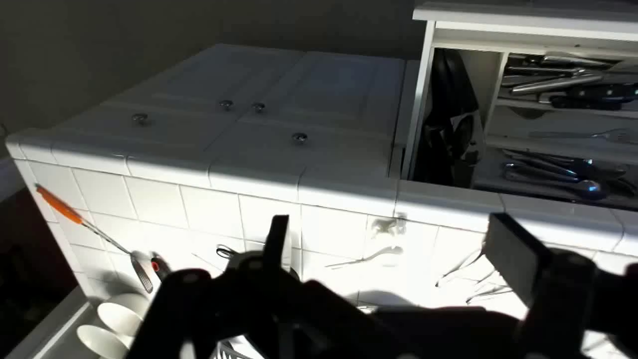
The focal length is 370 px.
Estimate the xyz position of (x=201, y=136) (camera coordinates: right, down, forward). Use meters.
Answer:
(-0.237, -0.090, 0.722)

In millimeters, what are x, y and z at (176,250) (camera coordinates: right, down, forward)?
(-297, 141, 751)

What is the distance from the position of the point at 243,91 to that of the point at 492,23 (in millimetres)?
634

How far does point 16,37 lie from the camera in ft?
5.33

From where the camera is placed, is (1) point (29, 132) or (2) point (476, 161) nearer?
(2) point (476, 161)

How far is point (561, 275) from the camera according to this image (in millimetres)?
105

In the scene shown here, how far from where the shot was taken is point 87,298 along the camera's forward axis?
37.73 inches

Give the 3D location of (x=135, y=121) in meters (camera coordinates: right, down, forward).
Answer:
(-0.393, -0.127, 0.772)

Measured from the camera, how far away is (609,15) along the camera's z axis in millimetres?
482

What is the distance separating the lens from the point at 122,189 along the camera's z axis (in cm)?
68.6

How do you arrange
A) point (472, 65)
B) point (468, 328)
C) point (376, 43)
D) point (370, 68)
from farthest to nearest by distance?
point (376, 43) > point (370, 68) > point (472, 65) > point (468, 328)

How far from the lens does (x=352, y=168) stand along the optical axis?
63.4cm

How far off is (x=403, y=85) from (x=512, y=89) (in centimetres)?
48.0

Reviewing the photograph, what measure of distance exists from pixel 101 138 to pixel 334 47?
86.4 cm

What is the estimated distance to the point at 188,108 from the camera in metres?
0.85

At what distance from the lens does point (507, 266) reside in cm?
14.3

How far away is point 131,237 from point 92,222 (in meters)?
0.09

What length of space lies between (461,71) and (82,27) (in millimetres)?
1601

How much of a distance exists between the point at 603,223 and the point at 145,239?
31.30 inches

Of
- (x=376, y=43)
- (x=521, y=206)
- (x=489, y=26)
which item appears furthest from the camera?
(x=376, y=43)

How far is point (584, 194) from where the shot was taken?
628mm

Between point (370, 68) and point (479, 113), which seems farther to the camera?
point (370, 68)

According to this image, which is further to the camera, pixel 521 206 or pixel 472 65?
pixel 472 65
